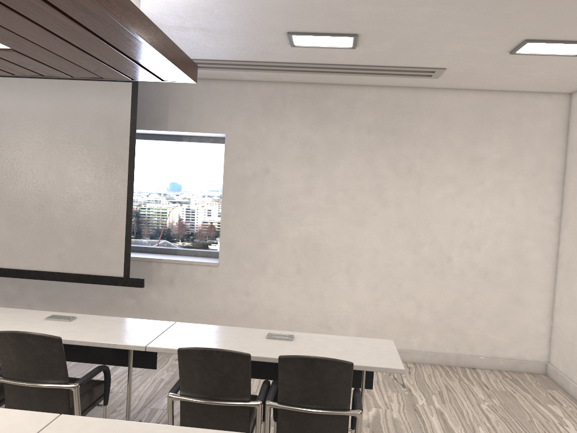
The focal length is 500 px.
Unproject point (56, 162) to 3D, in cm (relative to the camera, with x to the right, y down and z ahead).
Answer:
(-232, -54, 500)

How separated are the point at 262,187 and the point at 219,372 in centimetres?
313

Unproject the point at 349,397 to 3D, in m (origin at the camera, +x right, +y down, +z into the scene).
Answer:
(0.31, 0.92, 2.55)

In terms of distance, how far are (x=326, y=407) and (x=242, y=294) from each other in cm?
306

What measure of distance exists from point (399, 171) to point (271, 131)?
56.6 inches

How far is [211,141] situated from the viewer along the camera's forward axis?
19.3 ft

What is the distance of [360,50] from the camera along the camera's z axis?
4.07 metres

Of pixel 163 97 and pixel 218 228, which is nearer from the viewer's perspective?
pixel 163 97

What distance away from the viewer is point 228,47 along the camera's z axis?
13.8 ft

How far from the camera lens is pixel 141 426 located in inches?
77.5

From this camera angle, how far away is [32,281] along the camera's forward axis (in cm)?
575

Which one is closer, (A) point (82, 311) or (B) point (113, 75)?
(B) point (113, 75)

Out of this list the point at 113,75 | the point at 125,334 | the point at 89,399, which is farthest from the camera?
the point at 113,75

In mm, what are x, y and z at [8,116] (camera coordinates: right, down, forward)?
(-2813, -1002, 5024)

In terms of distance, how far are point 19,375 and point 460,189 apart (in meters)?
4.32

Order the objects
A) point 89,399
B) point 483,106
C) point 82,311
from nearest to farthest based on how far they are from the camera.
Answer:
point 89,399 < point 483,106 < point 82,311

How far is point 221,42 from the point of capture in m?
4.06

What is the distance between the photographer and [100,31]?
7.98 feet

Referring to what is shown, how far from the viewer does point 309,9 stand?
324 centimetres

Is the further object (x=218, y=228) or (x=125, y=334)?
(x=218, y=228)

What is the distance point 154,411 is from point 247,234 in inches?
86.1

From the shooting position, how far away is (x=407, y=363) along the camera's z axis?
534 centimetres

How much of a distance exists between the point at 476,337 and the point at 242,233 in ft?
9.04
